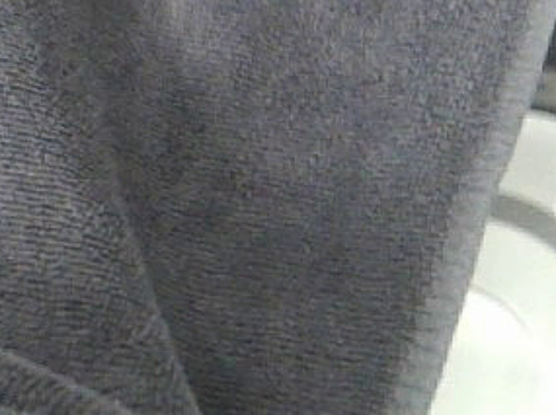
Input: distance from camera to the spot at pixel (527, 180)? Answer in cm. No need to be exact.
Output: 57 centimetres
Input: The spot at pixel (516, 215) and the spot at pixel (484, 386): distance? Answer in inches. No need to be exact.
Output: 3 inches
